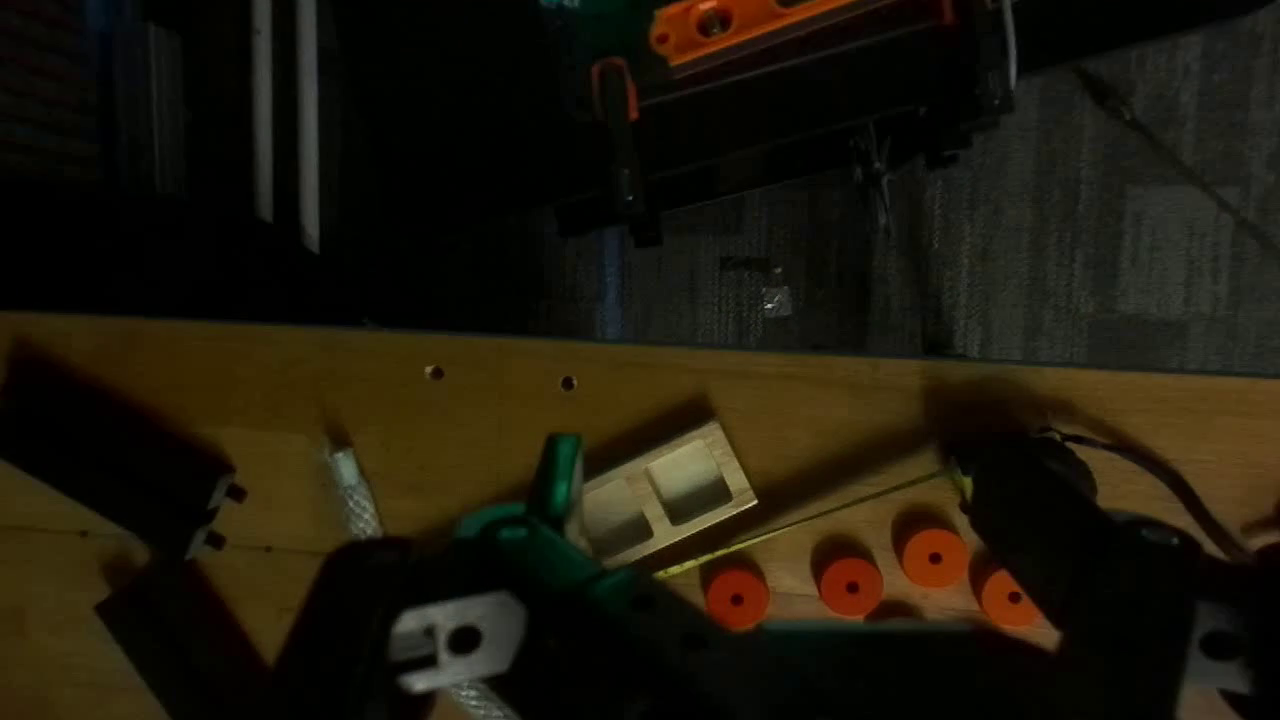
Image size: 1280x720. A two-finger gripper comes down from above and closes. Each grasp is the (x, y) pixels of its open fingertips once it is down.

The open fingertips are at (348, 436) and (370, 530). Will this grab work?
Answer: Yes

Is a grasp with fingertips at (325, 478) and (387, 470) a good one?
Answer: Yes

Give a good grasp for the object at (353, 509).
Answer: [[333, 490], [386, 476]]

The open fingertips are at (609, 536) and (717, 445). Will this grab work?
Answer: No

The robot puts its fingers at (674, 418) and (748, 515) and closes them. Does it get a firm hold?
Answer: Yes

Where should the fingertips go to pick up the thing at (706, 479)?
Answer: [[633, 433], [693, 548]]

